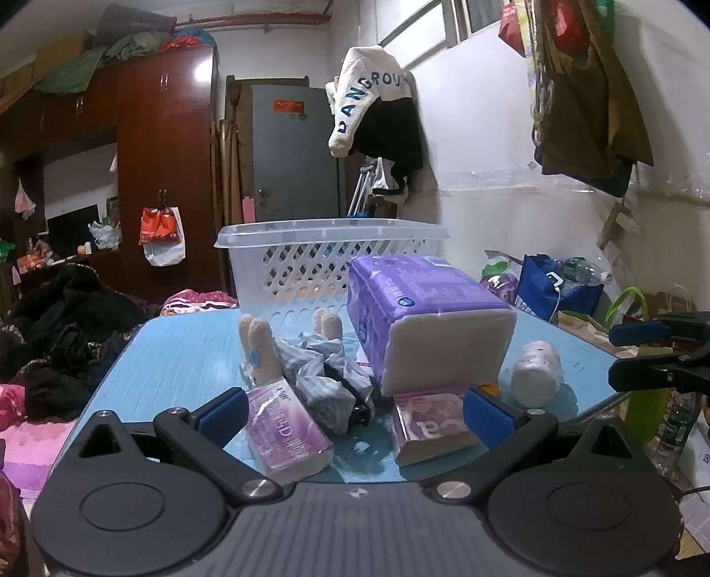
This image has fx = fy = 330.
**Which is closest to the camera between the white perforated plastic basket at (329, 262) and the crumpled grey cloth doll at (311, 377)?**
the crumpled grey cloth doll

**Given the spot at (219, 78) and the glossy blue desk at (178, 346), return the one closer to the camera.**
the glossy blue desk at (178, 346)

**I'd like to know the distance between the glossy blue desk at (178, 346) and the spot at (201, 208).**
roughly 2.20 m

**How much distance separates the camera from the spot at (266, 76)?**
roughly 2.41 m

